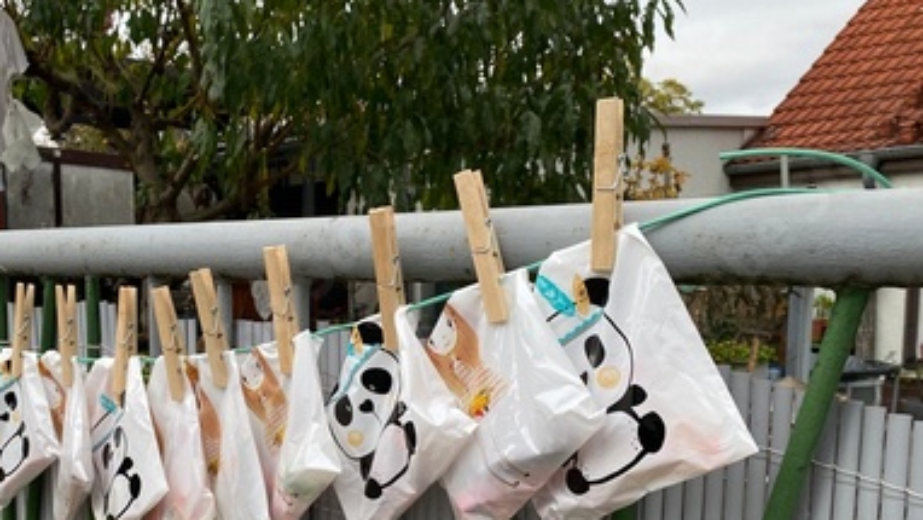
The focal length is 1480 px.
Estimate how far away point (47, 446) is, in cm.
88.9
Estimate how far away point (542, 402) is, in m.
0.62
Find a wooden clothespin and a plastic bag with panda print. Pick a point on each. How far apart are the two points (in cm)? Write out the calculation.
Wooden clothespin: pixel (607, 182), depth: about 62.2 cm
Plastic bag with panda print: pixel (634, 385), depth: about 60.9 cm
Difference in the image plane: about 8.6 cm
Depth difference = 62.2 - 60.9 = 1.3 cm
Distance = sqrt(difference in the image plane^2 + depth difference^2) = sqrt(8.6^2 + 1.3^2) = 8.7 cm
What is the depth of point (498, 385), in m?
0.65
